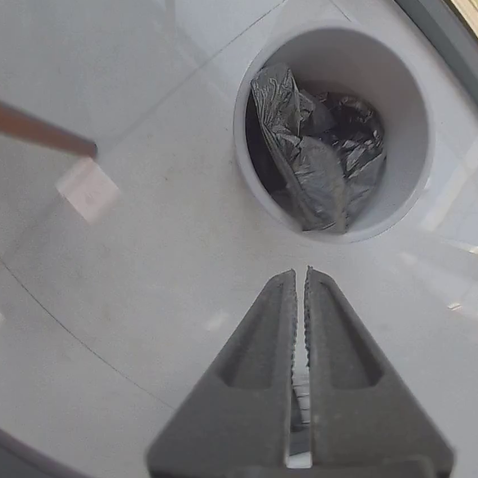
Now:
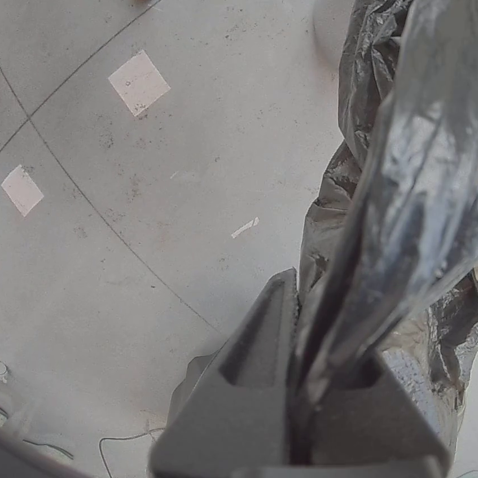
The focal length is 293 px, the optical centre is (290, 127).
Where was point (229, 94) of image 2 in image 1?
[175, 226]
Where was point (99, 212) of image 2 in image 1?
[78, 338]
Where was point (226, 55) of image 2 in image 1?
[166, 193]
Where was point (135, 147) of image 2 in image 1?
[102, 279]
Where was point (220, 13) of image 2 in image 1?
[156, 159]
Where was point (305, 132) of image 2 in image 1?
[244, 246]
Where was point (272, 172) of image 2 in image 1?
[223, 283]
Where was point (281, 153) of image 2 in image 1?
[227, 267]
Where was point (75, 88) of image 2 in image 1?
[41, 233]
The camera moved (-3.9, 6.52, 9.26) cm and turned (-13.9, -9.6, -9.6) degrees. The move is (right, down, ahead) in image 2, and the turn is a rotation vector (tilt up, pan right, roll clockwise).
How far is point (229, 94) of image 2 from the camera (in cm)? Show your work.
In image 1: (175, 226)
Lens distortion: too large to triangulate
Estimated depth ≈ 40.3 cm
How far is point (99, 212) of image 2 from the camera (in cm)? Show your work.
In image 1: (78, 338)
Lens distortion: too large to triangulate
Estimated depth ≈ 40.3 cm
